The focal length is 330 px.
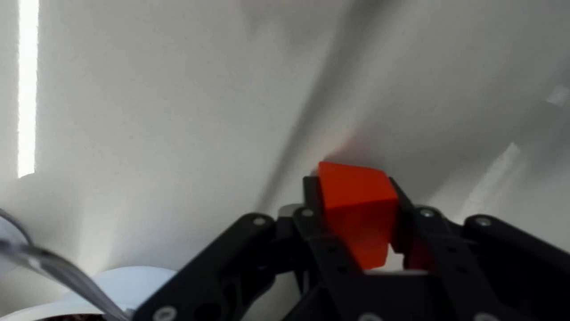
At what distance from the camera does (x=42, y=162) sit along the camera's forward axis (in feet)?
0.555

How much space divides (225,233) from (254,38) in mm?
84

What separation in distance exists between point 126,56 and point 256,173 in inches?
3.20

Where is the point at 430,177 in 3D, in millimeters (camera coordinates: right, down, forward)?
(77, 8, 175)

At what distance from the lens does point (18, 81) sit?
15.0 centimetres

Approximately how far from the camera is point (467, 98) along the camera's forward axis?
155mm

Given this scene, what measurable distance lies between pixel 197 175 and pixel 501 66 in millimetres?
155

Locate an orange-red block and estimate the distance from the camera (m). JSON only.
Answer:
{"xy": [360, 216], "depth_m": 0.140}

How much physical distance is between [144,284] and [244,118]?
10.4cm

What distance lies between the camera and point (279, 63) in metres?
0.147

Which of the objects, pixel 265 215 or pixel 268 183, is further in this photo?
pixel 268 183

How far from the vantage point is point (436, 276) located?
0.288ft

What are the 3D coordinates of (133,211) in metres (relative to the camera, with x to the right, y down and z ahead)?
(-0.086, 0.028, 0.184)

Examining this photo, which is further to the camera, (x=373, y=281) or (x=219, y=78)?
(x=219, y=78)

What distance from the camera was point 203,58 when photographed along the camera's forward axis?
0.477ft

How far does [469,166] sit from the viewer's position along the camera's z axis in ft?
0.564

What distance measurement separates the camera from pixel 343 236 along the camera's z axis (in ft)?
0.470

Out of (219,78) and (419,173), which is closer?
(219,78)
